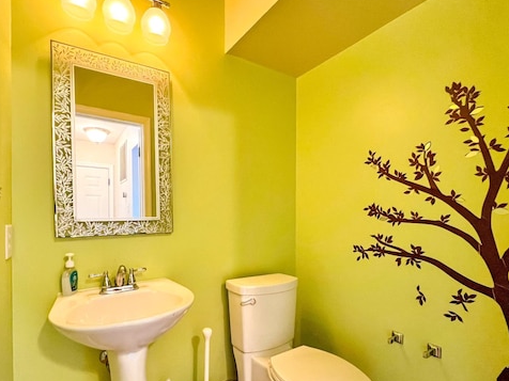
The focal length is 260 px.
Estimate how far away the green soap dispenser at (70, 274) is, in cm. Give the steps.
Endpoints: (69, 252), (69, 295)
Real size ≈ 18.0 cm
Size in the image = 295 - 252 = 43 px
Distance = focal length × real size / size in the image = 260 × 18.0 / 43 = 108.8 cm
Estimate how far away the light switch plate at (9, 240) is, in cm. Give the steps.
Endpoints: (8, 224), (8, 259)
Real size ≈ 13.0 cm
Size in the image = 259 - 224 = 35 px
Distance = focal length × real size / size in the image = 260 × 13.0 / 35 = 96.6 cm
